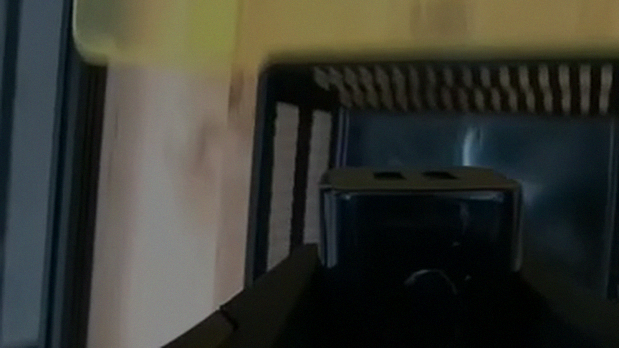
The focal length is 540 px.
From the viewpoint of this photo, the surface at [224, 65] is 29cm away.
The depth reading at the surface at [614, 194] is 20cm.
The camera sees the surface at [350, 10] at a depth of 27cm.
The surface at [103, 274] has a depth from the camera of 34cm.
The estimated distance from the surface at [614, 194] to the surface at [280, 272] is 17cm.
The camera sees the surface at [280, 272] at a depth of 9cm.
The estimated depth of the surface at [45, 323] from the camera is 34cm.
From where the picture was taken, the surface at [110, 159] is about 34cm away.
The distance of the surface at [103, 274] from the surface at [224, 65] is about 15cm.
